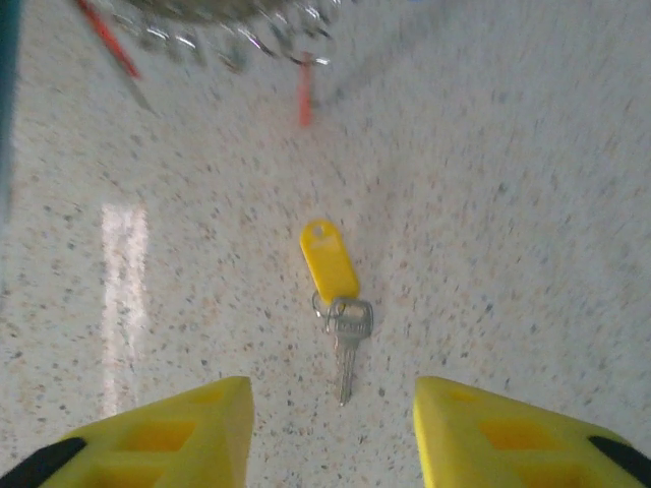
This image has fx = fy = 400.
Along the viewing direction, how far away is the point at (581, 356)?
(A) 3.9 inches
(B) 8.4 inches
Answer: B
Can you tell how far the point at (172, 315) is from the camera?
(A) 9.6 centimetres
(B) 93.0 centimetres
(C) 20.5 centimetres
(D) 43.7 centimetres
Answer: C
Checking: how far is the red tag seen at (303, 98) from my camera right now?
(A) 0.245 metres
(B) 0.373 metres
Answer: A
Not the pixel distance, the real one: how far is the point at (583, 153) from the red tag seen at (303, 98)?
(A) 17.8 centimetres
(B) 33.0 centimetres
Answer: A
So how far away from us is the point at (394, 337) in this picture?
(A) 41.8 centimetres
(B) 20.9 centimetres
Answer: B
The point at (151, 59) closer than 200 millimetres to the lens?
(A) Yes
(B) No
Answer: B
